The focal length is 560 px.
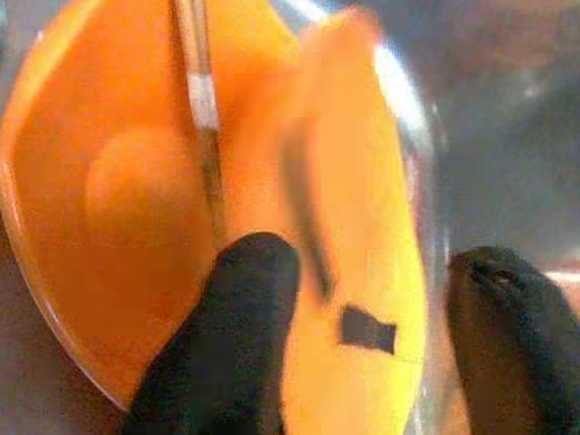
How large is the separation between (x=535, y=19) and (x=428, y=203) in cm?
13.0

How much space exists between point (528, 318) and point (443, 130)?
0.322 metres

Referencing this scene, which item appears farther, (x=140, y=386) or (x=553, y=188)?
(x=553, y=188)

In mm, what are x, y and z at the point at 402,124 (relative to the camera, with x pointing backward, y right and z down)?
(-378, 78, -64)

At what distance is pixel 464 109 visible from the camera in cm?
36.3

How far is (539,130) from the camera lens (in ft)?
1.073

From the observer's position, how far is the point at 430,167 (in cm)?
37.7

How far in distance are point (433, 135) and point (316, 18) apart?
11.3 cm

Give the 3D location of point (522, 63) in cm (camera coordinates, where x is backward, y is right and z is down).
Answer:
(-33.1, 14.3, -9.5)

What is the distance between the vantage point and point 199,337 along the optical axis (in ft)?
0.229

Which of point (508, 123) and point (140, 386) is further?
point (508, 123)

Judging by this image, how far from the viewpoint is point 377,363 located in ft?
0.767

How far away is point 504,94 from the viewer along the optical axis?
34.3 centimetres

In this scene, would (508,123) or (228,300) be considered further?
(508,123)

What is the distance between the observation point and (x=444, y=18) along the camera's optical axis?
339 mm

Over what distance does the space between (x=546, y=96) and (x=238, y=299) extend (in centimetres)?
30.9

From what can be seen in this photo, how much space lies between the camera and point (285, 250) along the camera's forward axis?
9.0 cm

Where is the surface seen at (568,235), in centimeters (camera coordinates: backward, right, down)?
(-30.1, 15.8, 1.0)

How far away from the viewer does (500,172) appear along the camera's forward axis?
0.345m

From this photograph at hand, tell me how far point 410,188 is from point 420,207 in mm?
15
